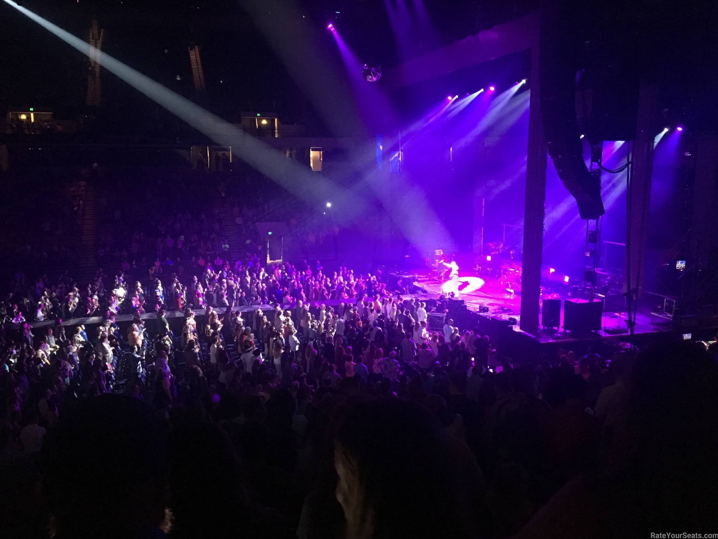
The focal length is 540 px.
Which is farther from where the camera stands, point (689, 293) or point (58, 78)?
point (58, 78)

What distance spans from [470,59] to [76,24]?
1803cm

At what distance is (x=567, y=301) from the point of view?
11161 mm

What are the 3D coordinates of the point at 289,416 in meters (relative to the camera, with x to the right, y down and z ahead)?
(-0.57, 1.20, 4.37)

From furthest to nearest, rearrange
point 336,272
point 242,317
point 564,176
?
point 336,272 → point 242,317 → point 564,176

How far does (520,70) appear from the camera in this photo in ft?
48.0

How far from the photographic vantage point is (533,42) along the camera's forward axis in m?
11.4

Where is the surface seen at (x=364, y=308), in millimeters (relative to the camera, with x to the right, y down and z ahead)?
(134, 924, 12607)

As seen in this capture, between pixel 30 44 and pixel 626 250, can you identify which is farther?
pixel 30 44

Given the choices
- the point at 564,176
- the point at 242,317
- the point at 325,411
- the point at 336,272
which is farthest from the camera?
the point at 336,272

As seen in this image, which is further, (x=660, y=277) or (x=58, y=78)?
(x=58, y=78)

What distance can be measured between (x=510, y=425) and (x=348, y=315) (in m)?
9.14

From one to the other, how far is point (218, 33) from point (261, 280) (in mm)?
14885

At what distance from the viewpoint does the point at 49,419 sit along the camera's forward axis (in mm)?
6394

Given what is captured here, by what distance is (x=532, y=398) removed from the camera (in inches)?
158

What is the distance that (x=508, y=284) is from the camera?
18456 mm

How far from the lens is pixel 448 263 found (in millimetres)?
22042

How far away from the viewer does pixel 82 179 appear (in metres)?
21.1

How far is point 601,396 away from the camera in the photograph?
165 inches

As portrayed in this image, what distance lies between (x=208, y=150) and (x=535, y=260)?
16.7 metres

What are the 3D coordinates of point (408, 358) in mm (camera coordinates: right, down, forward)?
(888, 1597, 9665)

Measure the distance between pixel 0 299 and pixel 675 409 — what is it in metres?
16.6

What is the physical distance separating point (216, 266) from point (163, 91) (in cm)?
1056
